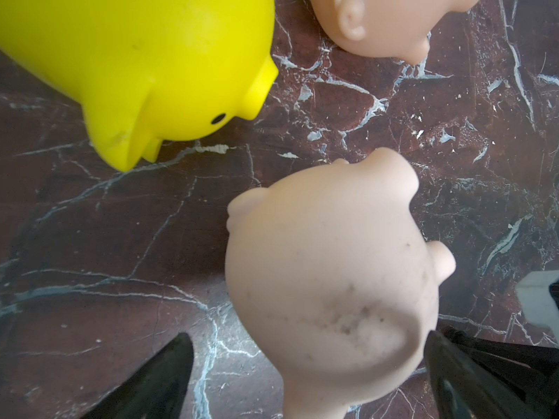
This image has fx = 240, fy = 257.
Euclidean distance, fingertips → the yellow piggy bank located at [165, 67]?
roughly 0.106 m

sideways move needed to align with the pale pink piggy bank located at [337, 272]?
0.011 m to the right

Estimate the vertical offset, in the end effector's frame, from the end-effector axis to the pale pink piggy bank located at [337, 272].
0.029 m up

